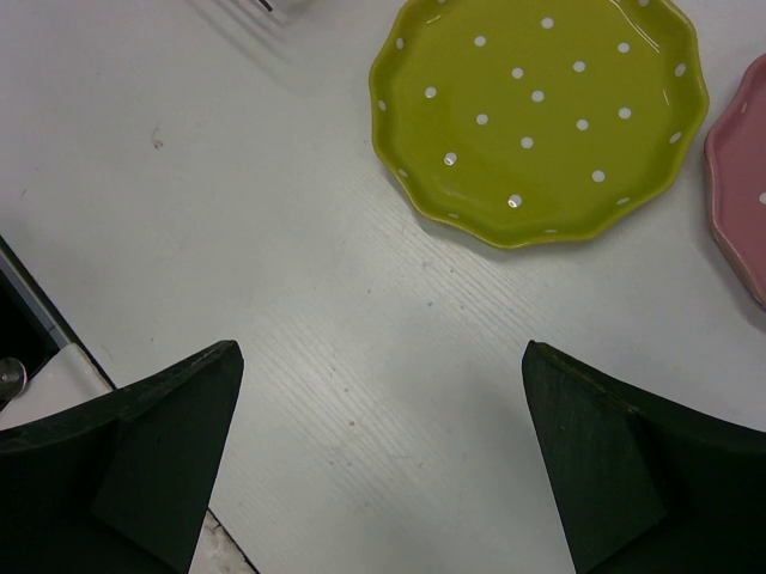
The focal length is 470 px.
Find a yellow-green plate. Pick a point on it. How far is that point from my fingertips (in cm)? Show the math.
Where the fingertips would meet: at (378, 351), depth ≈ 14.9 cm
Yellow-green plate: at (539, 115), depth ≈ 28.9 cm
Forward = object depth − fingertip depth = 28.9 − 14.9 = 14.0 cm
Right of the fingertips ≈ 9.9 cm
Down from the fingertips ≈ -12.5 cm
Straight-line distance = √(forward² + right² + down²) = √(14.0² + 9.9² + (-12.5)²) = 21.2 cm
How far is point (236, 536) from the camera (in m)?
0.293
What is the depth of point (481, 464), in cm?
27.4
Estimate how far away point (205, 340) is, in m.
0.315
